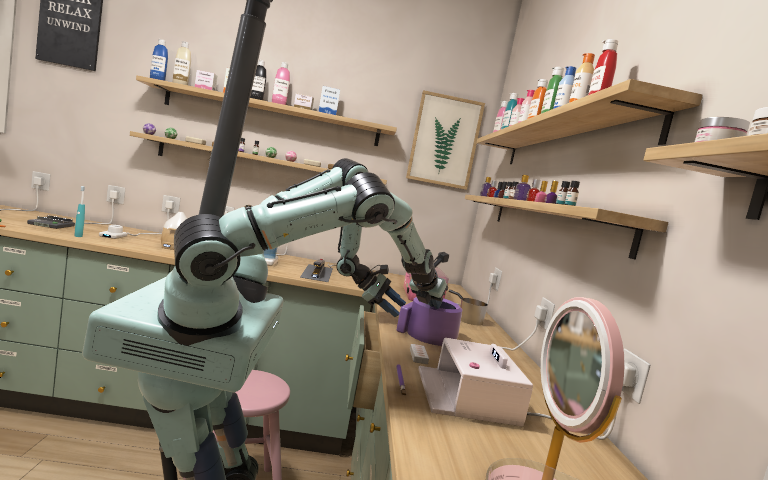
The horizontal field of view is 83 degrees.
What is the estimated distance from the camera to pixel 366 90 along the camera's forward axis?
2.146 metres

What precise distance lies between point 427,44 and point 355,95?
0.434 m

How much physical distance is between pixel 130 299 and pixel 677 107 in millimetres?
1175

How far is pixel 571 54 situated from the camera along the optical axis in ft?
4.759

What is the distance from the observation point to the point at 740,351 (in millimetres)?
660

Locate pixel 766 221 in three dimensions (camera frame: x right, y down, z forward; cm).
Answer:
(58.1, -2.8, 65.6)

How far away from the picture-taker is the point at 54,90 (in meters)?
2.074

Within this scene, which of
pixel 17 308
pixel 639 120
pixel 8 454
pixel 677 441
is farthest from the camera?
pixel 17 308

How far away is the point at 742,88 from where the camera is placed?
0.742 m

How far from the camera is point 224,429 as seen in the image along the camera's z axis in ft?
3.564

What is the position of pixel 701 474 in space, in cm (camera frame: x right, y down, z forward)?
(50.6, 37.4, 68.8)

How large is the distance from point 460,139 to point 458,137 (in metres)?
0.014

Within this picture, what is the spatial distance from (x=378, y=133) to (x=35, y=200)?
1.732 m

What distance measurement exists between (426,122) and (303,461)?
1682 millimetres

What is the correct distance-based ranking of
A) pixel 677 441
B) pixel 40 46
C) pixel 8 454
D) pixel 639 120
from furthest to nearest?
1. pixel 40 46
2. pixel 8 454
3. pixel 639 120
4. pixel 677 441

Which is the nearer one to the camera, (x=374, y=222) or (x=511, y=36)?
(x=374, y=222)

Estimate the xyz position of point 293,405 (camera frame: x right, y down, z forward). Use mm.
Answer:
(-394, 720, 1876)

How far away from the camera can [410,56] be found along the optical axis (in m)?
2.135

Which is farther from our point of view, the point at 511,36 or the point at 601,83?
the point at 511,36

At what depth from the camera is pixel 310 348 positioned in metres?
1.847

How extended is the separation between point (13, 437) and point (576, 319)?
2149 millimetres

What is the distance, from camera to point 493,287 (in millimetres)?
1787

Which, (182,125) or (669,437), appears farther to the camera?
(182,125)
